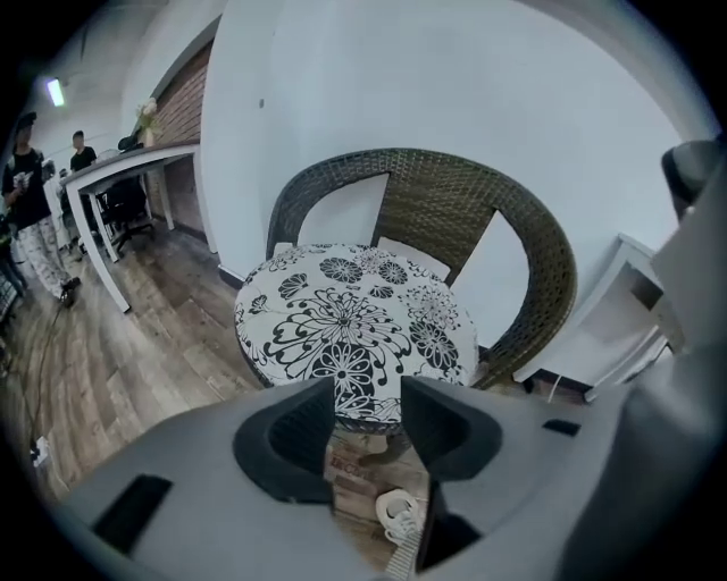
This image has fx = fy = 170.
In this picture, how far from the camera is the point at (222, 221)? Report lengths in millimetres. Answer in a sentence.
Along the camera's viewing axis, the point at (222, 221) is 551 millimetres out.
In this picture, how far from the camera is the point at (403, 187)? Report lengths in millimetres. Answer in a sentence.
Along the camera's viewing axis, the point at (403, 187) is 398 millimetres out.
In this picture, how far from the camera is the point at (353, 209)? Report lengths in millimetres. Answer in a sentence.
Along the camera's viewing axis, the point at (353, 209) is 482 millimetres out.
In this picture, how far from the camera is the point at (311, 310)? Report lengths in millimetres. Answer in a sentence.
Along the camera's viewing axis, the point at (311, 310) is 206 millimetres out.
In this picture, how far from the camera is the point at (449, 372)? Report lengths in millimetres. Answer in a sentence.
Along the camera's viewing axis, the point at (449, 372) is 185 millimetres out.
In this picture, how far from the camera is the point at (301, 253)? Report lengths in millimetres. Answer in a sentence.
Along the camera's viewing axis, the point at (301, 253) is 323 millimetres out.
